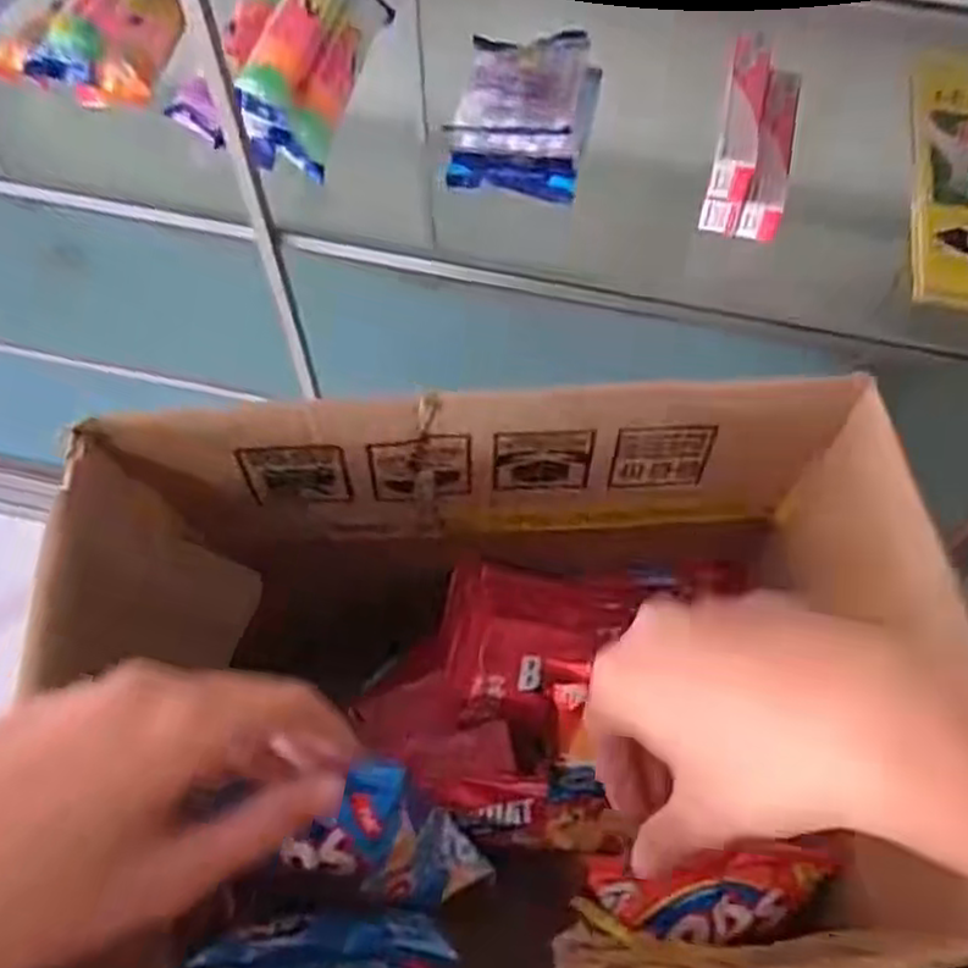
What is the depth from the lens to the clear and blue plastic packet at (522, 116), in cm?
65.1
